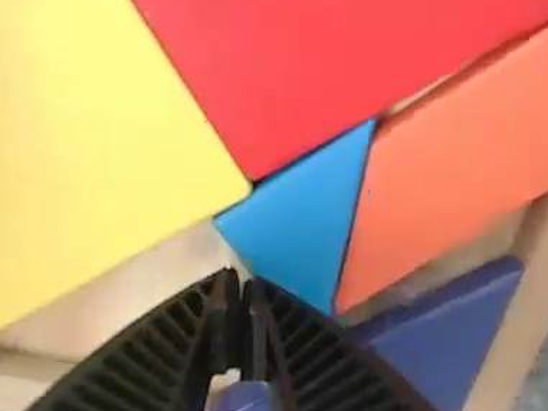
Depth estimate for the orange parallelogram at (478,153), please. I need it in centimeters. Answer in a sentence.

The orange parallelogram at (478,153) is at a depth of 11.8 cm.

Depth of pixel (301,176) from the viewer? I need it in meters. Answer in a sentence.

The z-distance from the camera to pixel (301,176) is 0.120 m.

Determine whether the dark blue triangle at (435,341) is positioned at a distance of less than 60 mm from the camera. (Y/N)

N

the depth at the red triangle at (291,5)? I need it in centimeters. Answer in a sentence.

From the viewpoint of this photo, the red triangle at (291,5) is 11.0 cm away.

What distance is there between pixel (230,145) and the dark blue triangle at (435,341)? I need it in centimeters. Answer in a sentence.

The segment joining pixel (230,145) and the dark blue triangle at (435,341) has a length of 5.8 cm.

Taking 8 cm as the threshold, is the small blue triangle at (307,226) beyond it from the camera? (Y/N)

Y

